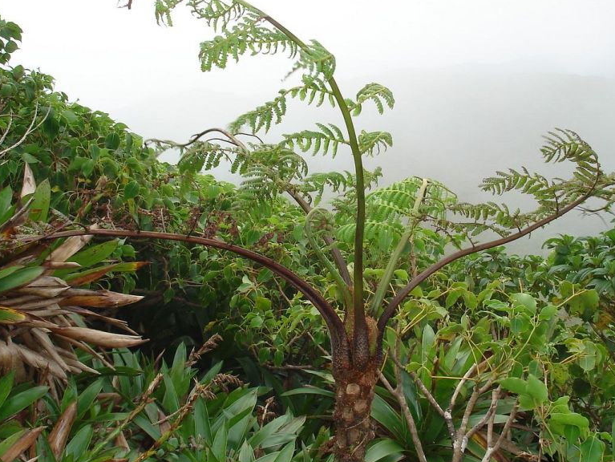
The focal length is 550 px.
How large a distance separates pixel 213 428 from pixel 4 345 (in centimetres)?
86

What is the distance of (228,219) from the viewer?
7.14ft

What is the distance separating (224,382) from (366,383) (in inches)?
31.9

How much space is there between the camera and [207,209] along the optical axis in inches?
101

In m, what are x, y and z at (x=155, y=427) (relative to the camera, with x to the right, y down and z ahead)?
(-0.62, 0.80, 2.30)

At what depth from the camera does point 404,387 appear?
8.03 ft

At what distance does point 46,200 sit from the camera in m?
2.46

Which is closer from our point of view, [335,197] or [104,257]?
[335,197]

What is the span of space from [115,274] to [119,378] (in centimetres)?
61

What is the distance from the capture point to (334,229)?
151 centimetres

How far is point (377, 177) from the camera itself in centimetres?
185

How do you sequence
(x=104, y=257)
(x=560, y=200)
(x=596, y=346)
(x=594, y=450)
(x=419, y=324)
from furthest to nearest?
(x=419, y=324), (x=104, y=257), (x=596, y=346), (x=560, y=200), (x=594, y=450)

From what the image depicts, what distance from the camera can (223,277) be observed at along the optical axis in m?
2.96

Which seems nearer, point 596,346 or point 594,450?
point 594,450

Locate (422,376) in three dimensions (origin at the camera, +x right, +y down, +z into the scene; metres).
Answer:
(0.50, 0.63, 2.38)

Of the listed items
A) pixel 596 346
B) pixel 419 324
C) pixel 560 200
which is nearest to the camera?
pixel 560 200

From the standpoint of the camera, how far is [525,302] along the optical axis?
5.87 ft

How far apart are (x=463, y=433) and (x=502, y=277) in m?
1.19

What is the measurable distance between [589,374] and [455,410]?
0.59 m

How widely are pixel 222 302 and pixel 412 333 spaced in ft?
3.61

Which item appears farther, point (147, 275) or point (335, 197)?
point (147, 275)

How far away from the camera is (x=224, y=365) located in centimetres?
315

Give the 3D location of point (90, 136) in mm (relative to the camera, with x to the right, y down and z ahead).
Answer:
(-1126, -490, 2936)
